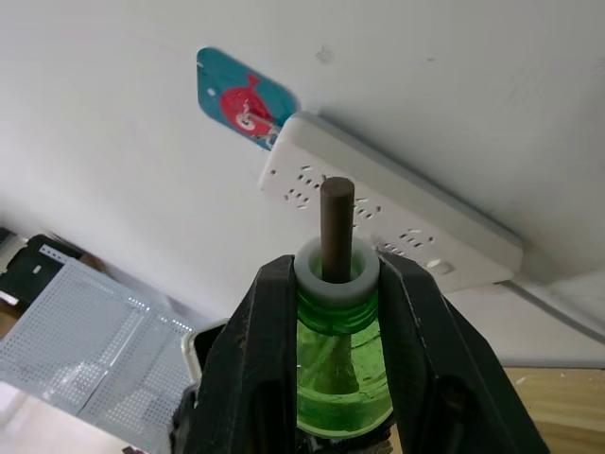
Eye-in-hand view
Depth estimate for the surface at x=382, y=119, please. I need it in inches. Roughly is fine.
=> About 8 inches
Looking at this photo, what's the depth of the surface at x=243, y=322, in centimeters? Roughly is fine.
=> About 7 centimeters
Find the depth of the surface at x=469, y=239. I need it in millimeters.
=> About 207 millimeters
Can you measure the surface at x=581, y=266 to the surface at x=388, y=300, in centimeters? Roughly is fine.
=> About 20 centimeters
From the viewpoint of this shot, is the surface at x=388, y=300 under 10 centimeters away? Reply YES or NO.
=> YES
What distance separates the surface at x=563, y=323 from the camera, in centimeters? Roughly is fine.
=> About 27 centimeters
